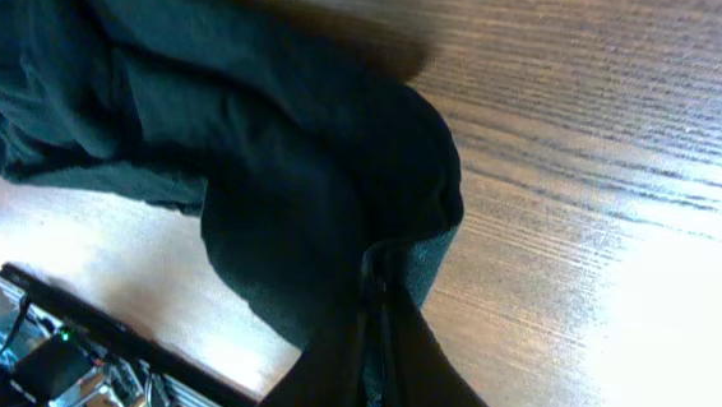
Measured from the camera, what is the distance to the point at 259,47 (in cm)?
18.4

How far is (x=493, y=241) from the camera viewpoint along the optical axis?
182mm

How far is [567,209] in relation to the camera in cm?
15.9

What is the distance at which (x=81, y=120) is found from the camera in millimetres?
244

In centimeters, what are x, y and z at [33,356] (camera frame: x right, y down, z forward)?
(-37.4, 17.5, 48.0)

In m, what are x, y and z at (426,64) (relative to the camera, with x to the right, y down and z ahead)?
(0.025, -0.053, 0.157)

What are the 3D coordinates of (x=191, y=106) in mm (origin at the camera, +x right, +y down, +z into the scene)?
(-87, -50, 216)

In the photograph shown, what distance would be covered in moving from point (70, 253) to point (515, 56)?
0.485 metres

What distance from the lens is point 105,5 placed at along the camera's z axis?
21.4 cm

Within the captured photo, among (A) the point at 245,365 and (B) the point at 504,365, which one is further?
(A) the point at 245,365

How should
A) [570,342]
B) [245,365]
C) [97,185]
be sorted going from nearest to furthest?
[570,342], [97,185], [245,365]

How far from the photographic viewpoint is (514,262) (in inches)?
7.18

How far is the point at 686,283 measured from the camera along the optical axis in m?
0.150

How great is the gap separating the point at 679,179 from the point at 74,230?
475mm

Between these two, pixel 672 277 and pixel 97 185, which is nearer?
pixel 672 277

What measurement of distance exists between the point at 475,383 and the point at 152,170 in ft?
0.741

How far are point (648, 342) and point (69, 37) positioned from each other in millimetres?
320

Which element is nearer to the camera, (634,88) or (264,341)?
(634,88)

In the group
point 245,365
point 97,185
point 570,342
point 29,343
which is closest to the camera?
point 570,342

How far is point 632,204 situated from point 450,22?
3.63 inches

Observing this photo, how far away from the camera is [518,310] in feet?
0.641

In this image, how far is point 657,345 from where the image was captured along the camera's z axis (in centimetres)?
16.9

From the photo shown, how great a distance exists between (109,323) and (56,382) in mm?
78
